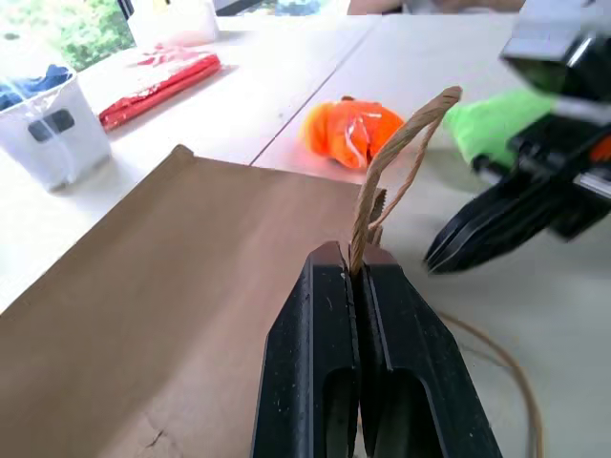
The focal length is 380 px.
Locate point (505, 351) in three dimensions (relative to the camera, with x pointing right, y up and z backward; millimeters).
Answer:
(108, -66, -201)

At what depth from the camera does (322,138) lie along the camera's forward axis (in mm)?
338

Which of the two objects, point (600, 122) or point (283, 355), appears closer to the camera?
point (283, 355)

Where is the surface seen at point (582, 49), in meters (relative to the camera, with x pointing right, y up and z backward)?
(0.118, 0.077, -0.157)

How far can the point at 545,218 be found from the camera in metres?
0.196

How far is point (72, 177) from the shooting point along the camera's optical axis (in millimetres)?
392

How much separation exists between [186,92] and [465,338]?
50.4cm

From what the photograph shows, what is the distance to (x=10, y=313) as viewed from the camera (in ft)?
0.696

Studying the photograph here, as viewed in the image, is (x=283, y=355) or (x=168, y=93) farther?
(x=168, y=93)

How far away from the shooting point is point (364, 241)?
8.2 cm

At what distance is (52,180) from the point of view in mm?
392

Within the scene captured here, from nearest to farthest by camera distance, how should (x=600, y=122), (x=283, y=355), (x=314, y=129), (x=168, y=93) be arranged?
(x=283, y=355), (x=600, y=122), (x=314, y=129), (x=168, y=93)

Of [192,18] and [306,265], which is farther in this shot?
[192,18]

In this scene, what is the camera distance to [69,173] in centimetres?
38.9

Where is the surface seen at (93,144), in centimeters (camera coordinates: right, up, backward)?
(-22.7, 9.1, -39.9)

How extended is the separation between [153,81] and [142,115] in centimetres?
5.2

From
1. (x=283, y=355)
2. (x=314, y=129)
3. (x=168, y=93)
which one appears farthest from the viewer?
(x=168, y=93)

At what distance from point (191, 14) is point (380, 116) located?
0.496 metres

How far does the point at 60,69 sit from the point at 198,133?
0.499ft

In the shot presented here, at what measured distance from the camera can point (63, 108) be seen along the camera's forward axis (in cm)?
36.5

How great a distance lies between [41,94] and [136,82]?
0.190m

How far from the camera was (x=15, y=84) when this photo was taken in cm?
36.8

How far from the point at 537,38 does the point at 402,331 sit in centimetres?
17.7
